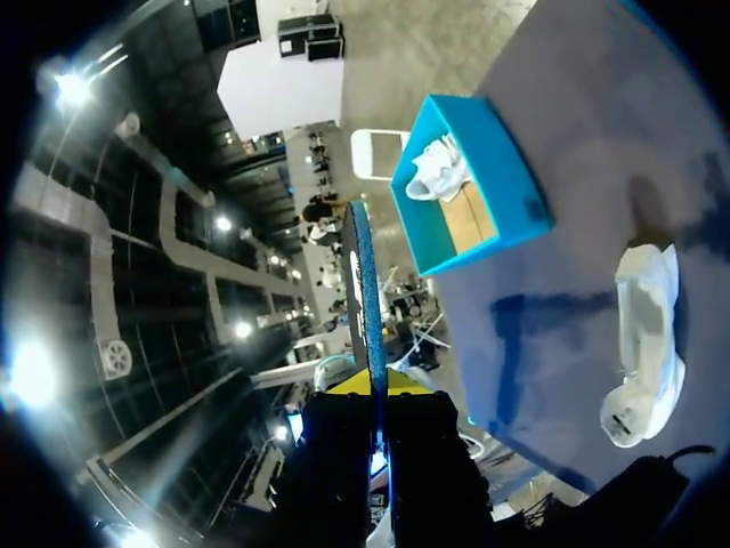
Which of these two is further from the camera: pixel (528, 258), pixel (299, 251)?
A) pixel (528, 258) B) pixel (299, 251)
B) pixel (299, 251)
Does the camera see pixel (290, 331) from a shorter distance than pixel (436, 127)?
A) Yes B) No
B) No
At what distance from the camera does pixel (405, 275) appear?
A) 6.89 m B) 22.08 m C) 12.33 m D) 3.84 m
D) 3.84 m
between pixel (472, 356) and pixel (316, 79) which is further from camera
A) pixel (472, 356) B) pixel (316, 79)
B) pixel (316, 79)
Can you estimate how far pixel (528, 258) is from pixel (316, 79)?
A) 5.75 m B) 8.56 m
A) 5.75 m
How much distance lies between pixel (290, 331) and pixel (436, 127), point to point?
A) 7.36 m B) 16.19 m
A) 7.36 m
